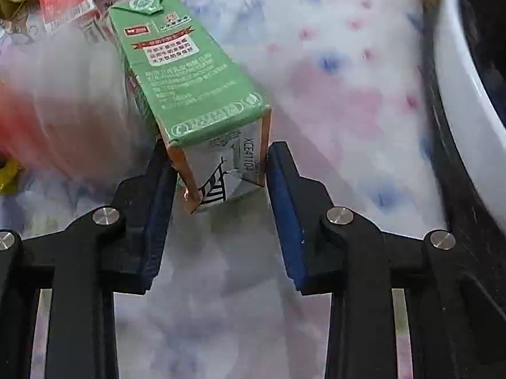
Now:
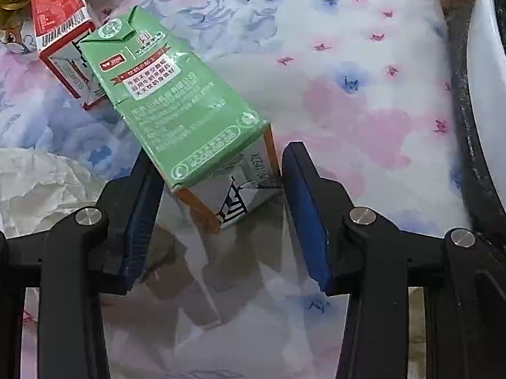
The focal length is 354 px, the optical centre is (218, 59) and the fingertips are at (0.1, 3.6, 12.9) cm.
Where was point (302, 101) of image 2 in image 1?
[287, 82]
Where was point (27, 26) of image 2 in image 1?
[32, 18]
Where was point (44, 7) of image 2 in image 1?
out of view
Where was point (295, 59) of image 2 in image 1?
[280, 45]
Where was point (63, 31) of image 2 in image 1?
[70, 19]
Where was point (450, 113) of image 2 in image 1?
[421, 93]
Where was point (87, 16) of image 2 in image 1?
[92, 6]
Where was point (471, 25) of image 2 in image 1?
[440, 14]
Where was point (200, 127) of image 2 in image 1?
[206, 98]
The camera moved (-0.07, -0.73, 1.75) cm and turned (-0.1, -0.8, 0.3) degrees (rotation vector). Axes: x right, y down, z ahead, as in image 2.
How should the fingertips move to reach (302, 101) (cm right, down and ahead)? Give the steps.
Same point in image 1: (287, 82)
Lens distortion: small
Corrected for the turn = (287, 82) rotated by (0.1, 0.8, -0.3) degrees = (292, 81)
Shift in y = 81 - 101 = -20 px
Pixels from centre = 81 - 59 = 22 px
Depth = (focal length * move down - pixels from centre * move ahead) / shift = (354 * (-0.73) - 22 * 1.75) / (-20) = (-258.42 - 38.5) / (-20) = -296.92 / (-20) = 14.8 cm
Right of the camera = (x - centre x) * depth / focal length = (302 - 218) * 14.8 / 354 = 3.5 cm
Down from the camera = (y - centre y) * depth / focal length = (101 - 59) * 14.8 / 354 = 1.8 cm
From the fingertips = (right, down, depth) - fingertips = (3.5, 1.8, 14.8) - (0.1, 3.6, 12.9) = (3.4, -1.8, 1.9) cm
Would the fingertips close on that exact spot? no
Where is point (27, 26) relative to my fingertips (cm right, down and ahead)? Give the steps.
Same point in image 1: (32, 18)
Lens distortion: too large to triangulate
Depth by eye ~ 24.3 cm
Right of the camera ~ -14.8 cm
Down from the camera ~ -2.5 cm
From the fingertips = (right, down, depth) - fingertips = (-14.8, -2.5, 24.3) - (0.1, 3.6, 12.9) = (-14.9, -6.1, 11.4) cm
Would the fingertips close on that exact spot? no
